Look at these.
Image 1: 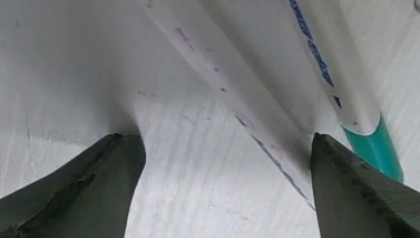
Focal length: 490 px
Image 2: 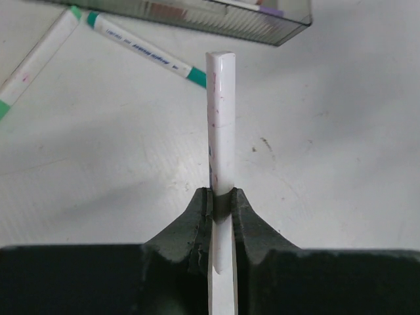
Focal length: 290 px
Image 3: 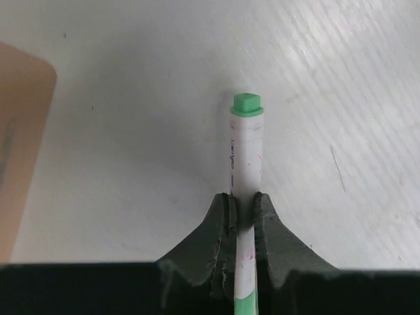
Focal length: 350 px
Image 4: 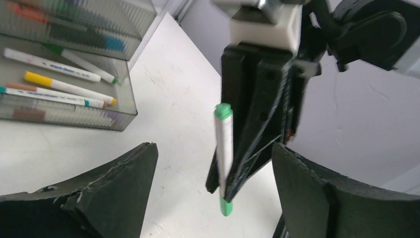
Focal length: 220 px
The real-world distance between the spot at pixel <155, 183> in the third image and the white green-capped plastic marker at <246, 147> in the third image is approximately 5.5 cm.
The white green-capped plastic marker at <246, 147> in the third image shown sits 13.4 cm from the camera.
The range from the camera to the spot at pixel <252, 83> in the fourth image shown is 19.4 cm.
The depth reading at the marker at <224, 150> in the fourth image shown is 17.9 cm.
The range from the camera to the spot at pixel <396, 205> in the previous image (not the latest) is 16.4 cm.
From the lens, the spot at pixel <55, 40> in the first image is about 13.0 cm away.
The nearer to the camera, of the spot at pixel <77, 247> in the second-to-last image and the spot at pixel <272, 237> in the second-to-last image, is the spot at pixel <272, 237> in the second-to-last image.
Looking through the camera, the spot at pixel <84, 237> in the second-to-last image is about 18.1 cm away.
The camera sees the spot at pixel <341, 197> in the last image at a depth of 6.6 cm.
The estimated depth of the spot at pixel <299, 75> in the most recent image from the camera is 18.2 cm.
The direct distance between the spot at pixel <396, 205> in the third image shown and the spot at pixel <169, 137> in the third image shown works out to 11.6 cm.
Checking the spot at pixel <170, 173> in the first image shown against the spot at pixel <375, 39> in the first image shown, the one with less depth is the spot at pixel <375, 39> in the first image shown.
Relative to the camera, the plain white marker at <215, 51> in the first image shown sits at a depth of 13.6 cm.
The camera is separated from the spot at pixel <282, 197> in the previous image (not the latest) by 16.7 cm.
